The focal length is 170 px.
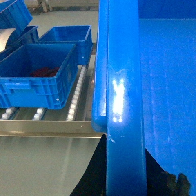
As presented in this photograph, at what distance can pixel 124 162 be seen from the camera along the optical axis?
0.064 metres

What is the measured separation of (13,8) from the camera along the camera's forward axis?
1116 mm

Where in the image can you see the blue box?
[32, 77]

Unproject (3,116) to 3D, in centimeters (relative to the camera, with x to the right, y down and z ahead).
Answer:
(-42.0, 8.3, 73.9)

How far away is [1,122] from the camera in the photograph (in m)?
0.688

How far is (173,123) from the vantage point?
0.227 metres

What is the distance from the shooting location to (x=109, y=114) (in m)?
0.070

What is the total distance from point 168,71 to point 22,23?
1228 millimetres

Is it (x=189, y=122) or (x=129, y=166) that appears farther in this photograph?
(x=189, y=122)

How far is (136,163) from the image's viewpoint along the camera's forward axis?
0.064m

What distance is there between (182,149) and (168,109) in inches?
2.22

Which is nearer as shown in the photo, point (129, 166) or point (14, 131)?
point (129, 166)

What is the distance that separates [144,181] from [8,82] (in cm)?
72.3

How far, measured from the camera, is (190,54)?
0.261 meters

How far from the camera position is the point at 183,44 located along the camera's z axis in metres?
0.268

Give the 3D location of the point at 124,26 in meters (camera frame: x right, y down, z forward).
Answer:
(0.013, -0.035, 0.081)

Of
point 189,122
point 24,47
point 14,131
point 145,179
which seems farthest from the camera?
point 24,47
